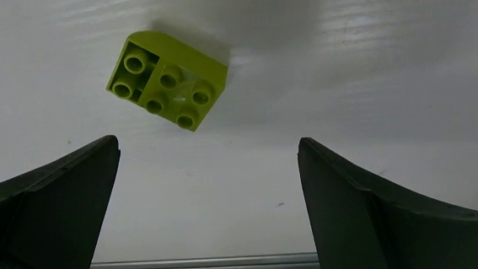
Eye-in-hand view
1. Please report the distance between the fingertips and the yellow-green brick at pixel x=160, y=74.
The gap is 3.7 cm.
